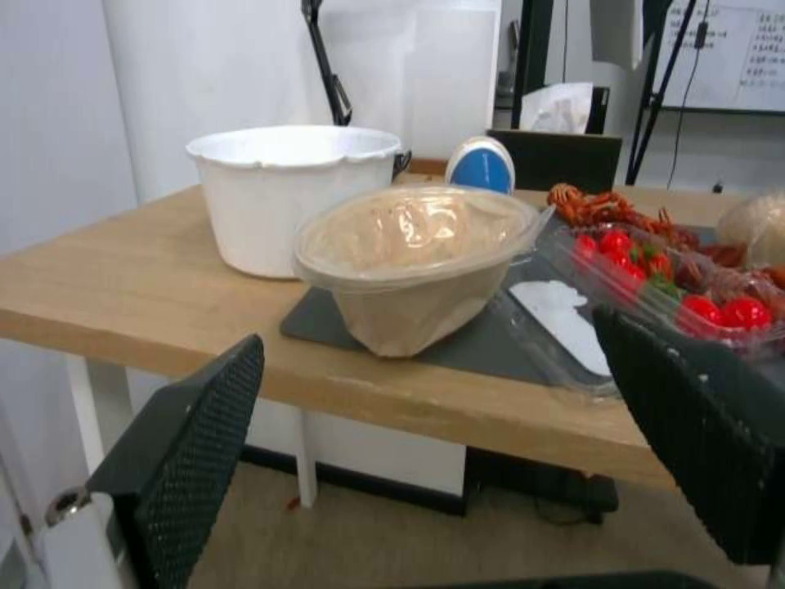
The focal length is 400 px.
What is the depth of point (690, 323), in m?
0.284
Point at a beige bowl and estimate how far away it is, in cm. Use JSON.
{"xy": [434, 244], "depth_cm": 36.4}
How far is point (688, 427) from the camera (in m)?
0.081
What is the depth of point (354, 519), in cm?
112.3
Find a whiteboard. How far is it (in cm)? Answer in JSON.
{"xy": [740, 74], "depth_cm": 211.5}
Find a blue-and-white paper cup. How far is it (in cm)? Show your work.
Location: (481, 162)
Edges: (451, 157), (513, 168)
Apparent size = sqrt((513 - 451)**2 + (168 - 157)**2) = 63 px
True size ~ 7.7 cm
Depth = focal length * true size / apparent size = 400 * 7.7 / 63 = 48.9 cm
